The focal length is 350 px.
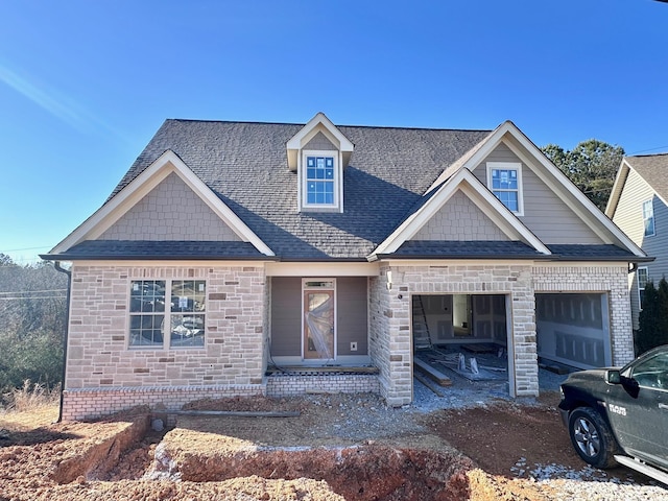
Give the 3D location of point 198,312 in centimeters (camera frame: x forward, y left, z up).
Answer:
(843, 326, -150)

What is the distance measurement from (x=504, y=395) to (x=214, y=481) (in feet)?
22.9

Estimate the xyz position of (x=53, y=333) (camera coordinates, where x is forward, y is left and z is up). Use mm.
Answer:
(17234, 13830, -4095)

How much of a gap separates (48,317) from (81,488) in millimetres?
18176

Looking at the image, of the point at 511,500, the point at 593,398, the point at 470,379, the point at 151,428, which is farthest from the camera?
the point at 470,379

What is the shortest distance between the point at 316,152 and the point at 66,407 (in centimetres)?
902

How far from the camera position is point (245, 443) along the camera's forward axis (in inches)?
243

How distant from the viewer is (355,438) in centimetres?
639

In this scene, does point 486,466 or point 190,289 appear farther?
point 190,289

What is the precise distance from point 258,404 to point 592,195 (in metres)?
32.5

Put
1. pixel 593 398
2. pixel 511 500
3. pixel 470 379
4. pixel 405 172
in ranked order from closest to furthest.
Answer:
1. pixel 511 500
2. pixel 593 398
3. pixel 470 379
4. pixel 405 172

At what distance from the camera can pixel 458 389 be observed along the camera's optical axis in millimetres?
9273

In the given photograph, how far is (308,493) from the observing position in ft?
15.7

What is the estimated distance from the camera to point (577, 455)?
5695mm

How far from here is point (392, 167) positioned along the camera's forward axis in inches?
505

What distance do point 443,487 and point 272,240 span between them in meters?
6.55

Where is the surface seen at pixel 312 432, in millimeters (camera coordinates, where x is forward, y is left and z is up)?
(6715, 411, -3502)

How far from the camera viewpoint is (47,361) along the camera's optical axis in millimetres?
14766

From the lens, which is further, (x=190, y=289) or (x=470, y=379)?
(x=470, y=379)

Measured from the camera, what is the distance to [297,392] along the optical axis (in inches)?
347

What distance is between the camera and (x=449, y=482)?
5.14m

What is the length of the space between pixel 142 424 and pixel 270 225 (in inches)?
218

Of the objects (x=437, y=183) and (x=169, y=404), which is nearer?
(x=169, y=404)
